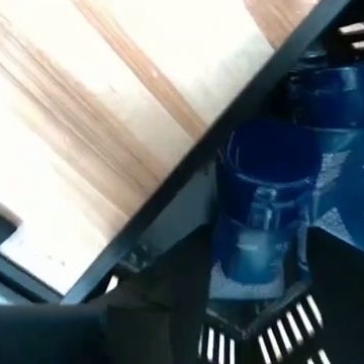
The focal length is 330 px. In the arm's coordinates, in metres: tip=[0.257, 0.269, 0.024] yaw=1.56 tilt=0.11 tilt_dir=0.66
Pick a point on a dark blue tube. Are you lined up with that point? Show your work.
Dark blue tube: at (258, 211)
Going straight down, the gripper lands at: (260, 239)
Gap right in the image ≈ -0.002 m
Gap up in the image ≈ 0.016 m
Image right, in the arm's axes = (cos(yaw), sin(yaw)) = (cos(1.56), sin(1.56)) = (0.011, 1.000)
Image up, in the arm's axes = (-sin(yaw), cos(yaw)) = (-1.000, 0.011)
Move = gap right × image right + gap up × image up = -0.002 × (0.011, 1.000) + 0.016 × (-1.000, 0.011) = (-0.016, -0.002) m
Goal = tip + move = (0.257, 0.269) + (-0.016, -0.002) = (0.241, 0.267) m
Distance to move = √((-0.016)² + (-0.002)²) = 0.016 m
Lined up (within 0.02 m)? 0.016 < 0.02, so yes
